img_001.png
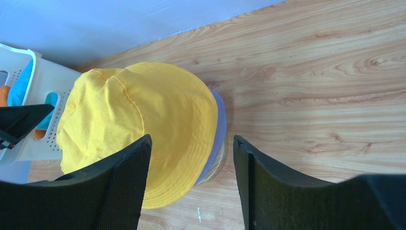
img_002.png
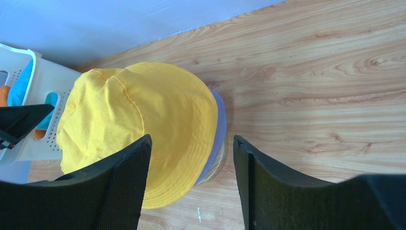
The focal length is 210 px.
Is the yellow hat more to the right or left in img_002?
Left.
